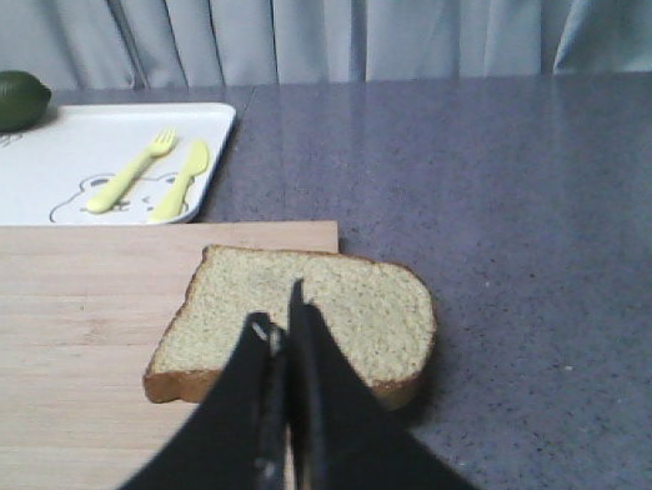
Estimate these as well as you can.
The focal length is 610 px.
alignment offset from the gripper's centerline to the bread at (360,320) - right 4.2 centimeters / down 11.2 centimeters
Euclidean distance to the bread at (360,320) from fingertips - 22.2 centimeters
